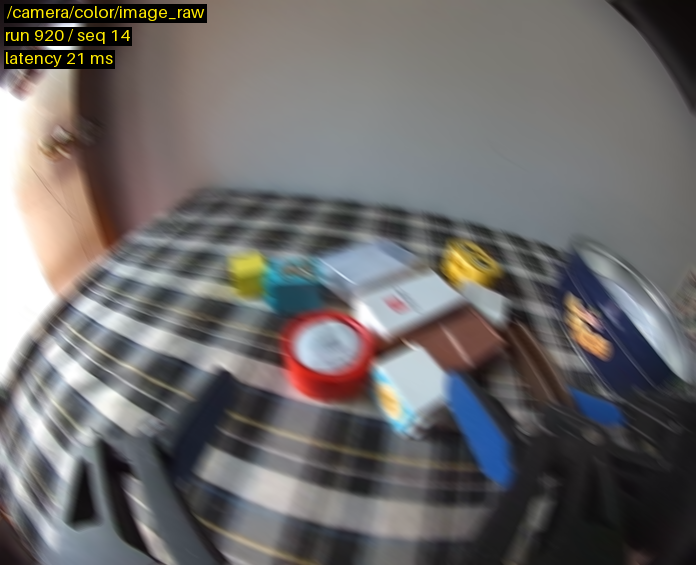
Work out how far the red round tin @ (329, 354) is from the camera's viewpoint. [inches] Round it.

Approximately 6 inches.

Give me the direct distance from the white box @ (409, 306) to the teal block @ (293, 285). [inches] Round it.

Approximately 3 inches.

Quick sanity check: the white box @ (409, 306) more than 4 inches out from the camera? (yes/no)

Yes.

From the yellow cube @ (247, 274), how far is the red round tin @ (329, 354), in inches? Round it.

Approximately 4 inches.

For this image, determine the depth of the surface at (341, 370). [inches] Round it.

Approximately 6 inches.

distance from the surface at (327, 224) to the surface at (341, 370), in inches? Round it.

Approximately 9 inches.

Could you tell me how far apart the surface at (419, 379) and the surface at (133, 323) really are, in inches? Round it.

Approximately 9 inches.

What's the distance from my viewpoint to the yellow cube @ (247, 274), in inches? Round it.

Approximately 8 inches.

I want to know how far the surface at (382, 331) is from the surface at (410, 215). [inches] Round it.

Approximately 10 inches.

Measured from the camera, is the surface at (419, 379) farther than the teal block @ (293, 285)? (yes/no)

No.

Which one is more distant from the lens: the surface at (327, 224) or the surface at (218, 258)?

The surface at (327, 224).

